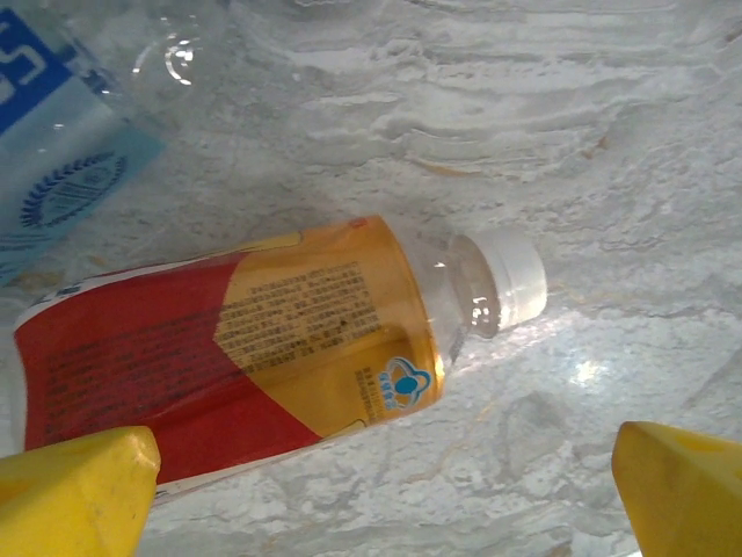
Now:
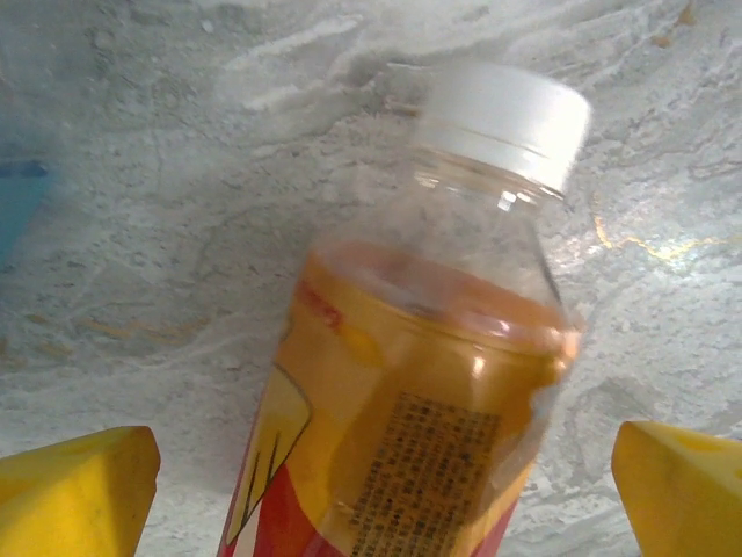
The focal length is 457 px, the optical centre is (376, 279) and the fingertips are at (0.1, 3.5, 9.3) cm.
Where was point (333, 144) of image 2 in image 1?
[364, 174]
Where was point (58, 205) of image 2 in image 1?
[147, 175]
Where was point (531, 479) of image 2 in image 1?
[468, 471]
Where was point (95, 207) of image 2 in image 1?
[176, 182]
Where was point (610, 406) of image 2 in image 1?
[533, 415]
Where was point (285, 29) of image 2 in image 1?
[348, 91]
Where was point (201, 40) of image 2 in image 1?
[289, 84]
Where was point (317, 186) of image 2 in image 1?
[347, 201]
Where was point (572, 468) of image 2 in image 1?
[500, 465]
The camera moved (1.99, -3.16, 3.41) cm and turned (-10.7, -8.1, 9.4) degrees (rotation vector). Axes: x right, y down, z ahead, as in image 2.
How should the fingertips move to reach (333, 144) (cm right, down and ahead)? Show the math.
In image 1: (364, 174)
Lens distortion: small
Without the rotation = (364, 174) rotated by (10.7, 8.1, -9.4) degrees = (404, 77)
Disparity in x = 404 - 333 = 71 px
Pixels from centre = 404 - 376 = 28 px
Depth = (focal length * move right - pixels from centre * move ahead) / disparity = (457 * 1.99 - 28 * 3.41) / 71 = (909.43 - 95.48) / 71 = 813.95 / 71 = 11.5 cm
Right of the camera = (x - centre x) * depth / focal length = (333 - 376) * 11.5 / 457 = -1.1 cm
Down from the camera = (y - centre y) * depth / focal length = (144 - 279) * 11.5 / 457 = -3.4 cm
Offset = (right, down, depth) - fingertips = (-1.1, -3.4, 11.5) - (0.1, 3.5, 9.3) = (-1.2, -6.9, 2.2) cm
Between the fingers? no
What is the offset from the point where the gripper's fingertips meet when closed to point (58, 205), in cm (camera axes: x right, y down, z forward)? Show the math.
In image 1: (147, 175)
Lens distortion: small
Without the rotation = (147, 175) rotated by (10.7, 8.1, -9.4) degrees = (193, 124)
Disparity in x = 193 - 58 = 135 px
Pixels from centre = 193 - 376 = -183 px
Depth = (focal length * move right - pixels from centre * move ahead) / disparity = (457 * 1.99 - (-183) * 3.41) / 135 = (909.43 - (-624.03)) / 135 = 1533.46 / 135 = 11.4 cm
Right of the camera = (x - centre x) * depth / focal length = (58 - 376) * 11.4 / 457 = -7.9 cm
Down from the camera = (y - centre y) * depth / focal length = (205 - 279) * 11.4 / 457 = -1.8 cm
Offset = (right, down, depth) - fingertips = (-7.9, -1.8, 11.4) - (0.1, 3.5, 9.3) = (-8.0, -5.3, 2.1) cm
Between the fingers? no
